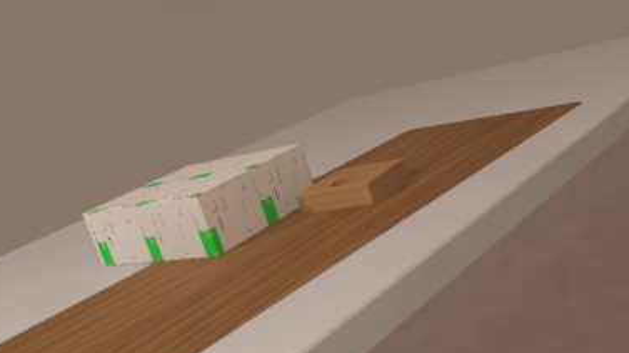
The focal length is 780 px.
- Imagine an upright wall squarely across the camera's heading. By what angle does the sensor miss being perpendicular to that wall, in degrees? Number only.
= 80
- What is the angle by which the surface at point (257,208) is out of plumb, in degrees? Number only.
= 0
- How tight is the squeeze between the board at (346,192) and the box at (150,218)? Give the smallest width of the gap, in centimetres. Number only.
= 1.9
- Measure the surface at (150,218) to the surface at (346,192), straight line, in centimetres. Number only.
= 18.3
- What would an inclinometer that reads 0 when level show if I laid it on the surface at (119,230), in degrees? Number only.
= 90
